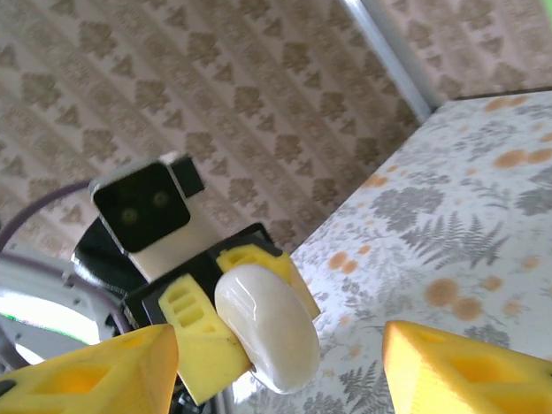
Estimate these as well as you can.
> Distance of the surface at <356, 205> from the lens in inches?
Estimated at 27.8 in.
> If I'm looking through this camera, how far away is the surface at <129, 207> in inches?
7.0 in, roughly.
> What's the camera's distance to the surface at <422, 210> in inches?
It's 21.7 in away.
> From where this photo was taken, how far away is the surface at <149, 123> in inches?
Maybe 27.4 in.
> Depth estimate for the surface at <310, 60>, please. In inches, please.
Approximately 29.8 in.
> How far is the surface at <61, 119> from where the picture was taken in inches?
Roughly 25.7 in from the viewpoint.
